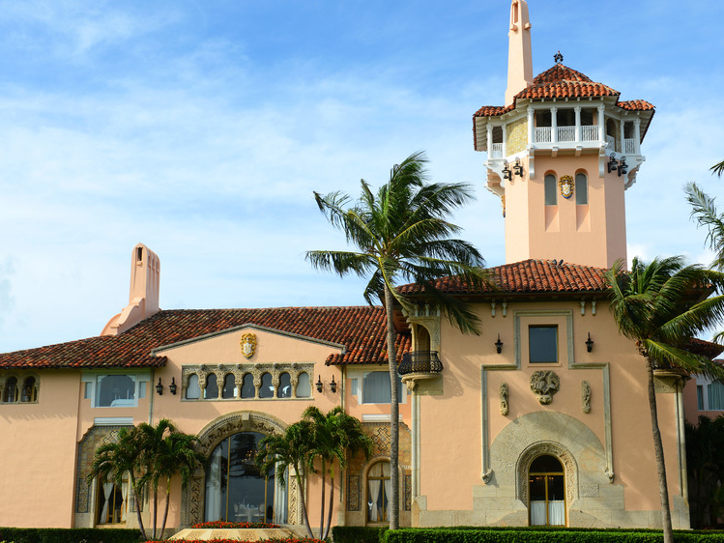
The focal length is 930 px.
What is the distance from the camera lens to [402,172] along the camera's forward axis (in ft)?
95.4

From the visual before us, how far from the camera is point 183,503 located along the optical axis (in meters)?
35.4

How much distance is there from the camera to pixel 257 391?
119 ft

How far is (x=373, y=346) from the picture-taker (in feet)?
118

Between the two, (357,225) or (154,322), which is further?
(154,322)

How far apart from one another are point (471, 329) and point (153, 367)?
1415cm

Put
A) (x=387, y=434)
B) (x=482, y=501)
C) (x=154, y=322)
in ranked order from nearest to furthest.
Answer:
1. (x=482, y=501)
2. (x=387, y=434)
3. (x=154, y=322)

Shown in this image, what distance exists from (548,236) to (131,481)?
1890cm

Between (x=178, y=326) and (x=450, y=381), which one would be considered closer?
(x=450, y=381)

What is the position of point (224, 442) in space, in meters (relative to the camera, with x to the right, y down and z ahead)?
(-5.32, 6.66, 36.24)

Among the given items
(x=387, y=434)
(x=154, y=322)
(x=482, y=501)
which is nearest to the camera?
(x=482, y=501)

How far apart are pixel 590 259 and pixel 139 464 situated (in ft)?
63.4

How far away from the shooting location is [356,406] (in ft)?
115

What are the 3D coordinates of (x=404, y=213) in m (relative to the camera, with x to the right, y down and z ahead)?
(1.31, -1.80, 28.72)

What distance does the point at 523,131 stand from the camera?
38599mm

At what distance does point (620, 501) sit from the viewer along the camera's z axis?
2731 cm

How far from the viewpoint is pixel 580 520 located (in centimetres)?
2719

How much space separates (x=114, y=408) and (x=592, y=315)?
1905cm

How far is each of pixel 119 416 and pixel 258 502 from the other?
6.41 metres

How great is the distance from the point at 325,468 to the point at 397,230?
34.7 ft

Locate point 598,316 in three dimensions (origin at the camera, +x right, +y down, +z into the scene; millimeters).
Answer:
(7276, 1381, 28593)

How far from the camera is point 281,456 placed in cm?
3359

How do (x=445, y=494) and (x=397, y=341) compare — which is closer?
(x=445, y=494)
